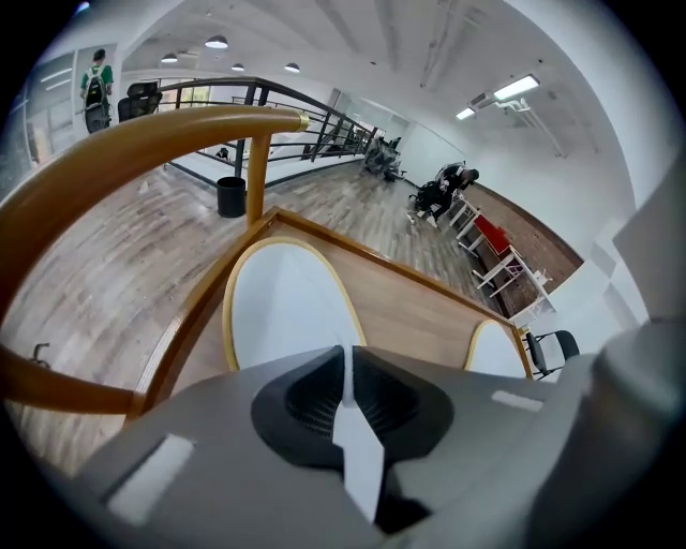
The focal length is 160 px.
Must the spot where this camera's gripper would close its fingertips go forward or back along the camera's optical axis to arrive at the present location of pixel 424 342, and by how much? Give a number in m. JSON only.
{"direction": "forward", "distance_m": 0.078}

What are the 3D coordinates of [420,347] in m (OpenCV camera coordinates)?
(0.094, 0.099, 0.180)

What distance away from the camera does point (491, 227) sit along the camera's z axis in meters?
2.076

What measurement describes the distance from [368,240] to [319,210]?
586mm

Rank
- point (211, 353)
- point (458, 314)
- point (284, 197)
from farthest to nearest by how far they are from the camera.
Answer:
point (284, 197), point (458, 314), point (211, 353)

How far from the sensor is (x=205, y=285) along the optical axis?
11.7cm

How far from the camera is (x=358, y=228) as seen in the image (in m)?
1.657

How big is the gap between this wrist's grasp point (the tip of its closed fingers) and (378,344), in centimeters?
6.5

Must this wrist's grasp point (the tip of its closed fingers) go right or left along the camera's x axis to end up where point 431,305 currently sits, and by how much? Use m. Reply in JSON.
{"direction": "right", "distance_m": 0.129}

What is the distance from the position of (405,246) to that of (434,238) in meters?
1.053

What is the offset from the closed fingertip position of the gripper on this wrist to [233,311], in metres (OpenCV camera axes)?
(-0.098, -0.020, 0.002)

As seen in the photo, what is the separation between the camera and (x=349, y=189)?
2.381 metres

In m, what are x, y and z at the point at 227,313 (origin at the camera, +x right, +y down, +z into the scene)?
(-0.094, 0.036, 0.110)

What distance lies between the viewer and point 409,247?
1.888 metres

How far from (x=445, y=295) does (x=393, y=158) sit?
448.5cm

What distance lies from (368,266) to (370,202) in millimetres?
2373

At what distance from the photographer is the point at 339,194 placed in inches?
81.87

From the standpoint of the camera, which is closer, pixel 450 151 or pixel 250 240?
pixel 250 240

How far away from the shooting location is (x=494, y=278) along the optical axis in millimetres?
2229

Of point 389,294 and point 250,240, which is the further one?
point 389,294

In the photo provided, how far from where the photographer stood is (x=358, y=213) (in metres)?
1.908

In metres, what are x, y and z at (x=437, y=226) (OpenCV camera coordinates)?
(1.943, -0.895, 3.079)

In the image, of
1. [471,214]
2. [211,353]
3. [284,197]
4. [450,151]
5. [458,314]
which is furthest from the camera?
[450,151]

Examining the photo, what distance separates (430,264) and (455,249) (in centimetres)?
130.3

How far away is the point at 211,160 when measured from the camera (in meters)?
1.321

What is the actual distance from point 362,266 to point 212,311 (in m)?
0.183

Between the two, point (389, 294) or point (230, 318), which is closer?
point (230, 318)
